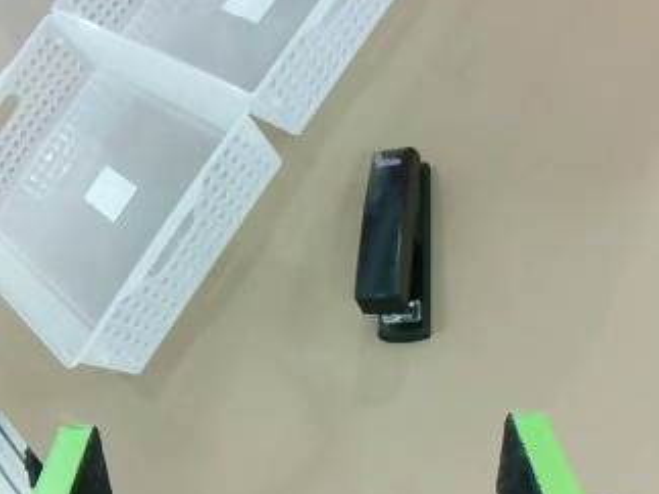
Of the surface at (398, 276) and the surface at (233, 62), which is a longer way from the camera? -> It would be the surface at (233, 62).
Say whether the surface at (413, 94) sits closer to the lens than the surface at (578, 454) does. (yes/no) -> No.
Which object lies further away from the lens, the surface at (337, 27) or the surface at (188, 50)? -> It would be the surface at (188, 50).
